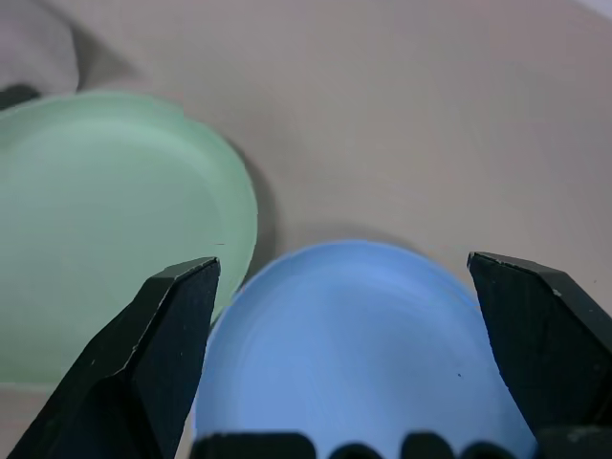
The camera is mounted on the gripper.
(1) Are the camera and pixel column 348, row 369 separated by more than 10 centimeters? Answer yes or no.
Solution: yes
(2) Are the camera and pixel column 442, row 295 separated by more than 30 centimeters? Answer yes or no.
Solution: no
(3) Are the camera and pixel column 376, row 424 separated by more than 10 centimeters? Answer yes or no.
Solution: yes
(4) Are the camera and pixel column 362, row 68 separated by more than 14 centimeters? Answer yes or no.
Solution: yes
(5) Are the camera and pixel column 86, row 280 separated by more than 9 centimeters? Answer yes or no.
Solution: yes
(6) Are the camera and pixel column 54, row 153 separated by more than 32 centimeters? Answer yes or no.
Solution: no
